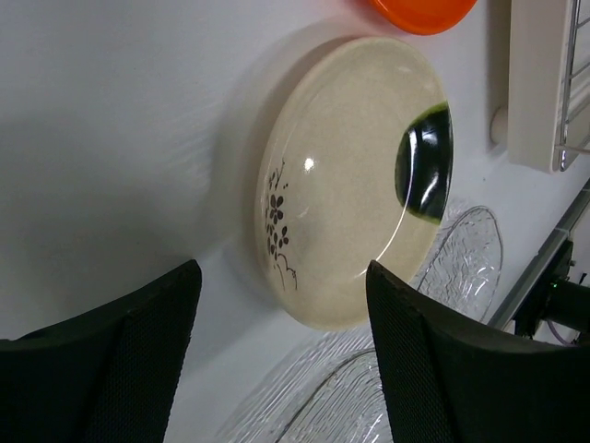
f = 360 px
Depth-wise, along the approach, the orange plate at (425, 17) lies in front of the fingers by one hundred seventeen millimetres.
To grasp the orange plate, the jaws have to slide right.
